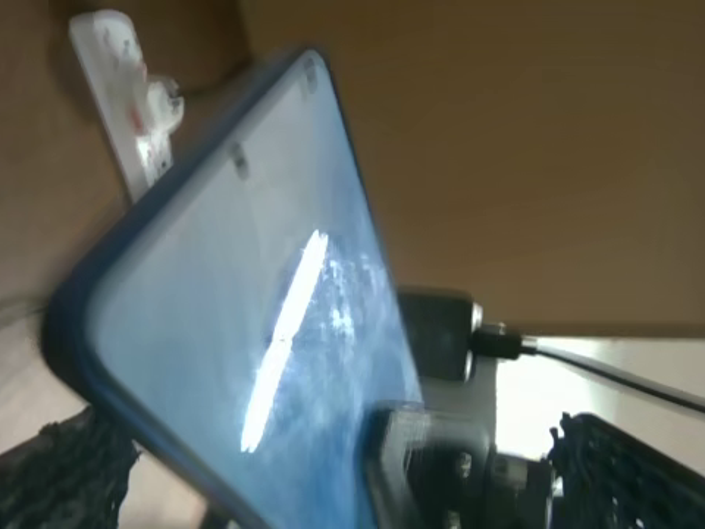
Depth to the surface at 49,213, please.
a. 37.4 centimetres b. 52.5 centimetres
a
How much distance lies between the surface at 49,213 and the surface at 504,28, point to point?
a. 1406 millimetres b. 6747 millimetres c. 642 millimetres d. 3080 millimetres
c
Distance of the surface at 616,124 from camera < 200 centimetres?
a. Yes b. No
a
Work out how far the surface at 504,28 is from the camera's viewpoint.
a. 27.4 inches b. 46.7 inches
a
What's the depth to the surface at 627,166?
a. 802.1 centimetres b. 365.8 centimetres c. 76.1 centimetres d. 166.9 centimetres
c
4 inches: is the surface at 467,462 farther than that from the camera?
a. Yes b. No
a
